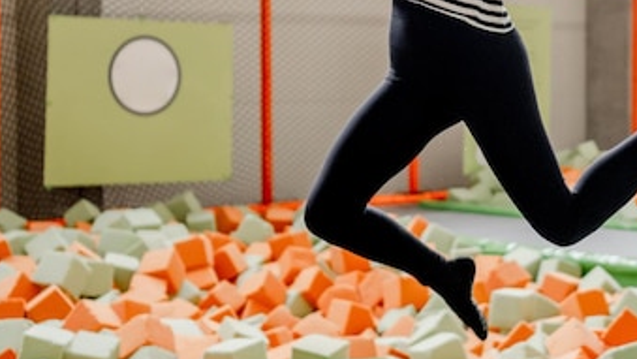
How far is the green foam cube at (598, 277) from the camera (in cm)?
445.7
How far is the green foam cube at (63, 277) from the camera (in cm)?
427.0
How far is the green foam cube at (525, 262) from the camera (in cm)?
485.2
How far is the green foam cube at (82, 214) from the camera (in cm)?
558.6
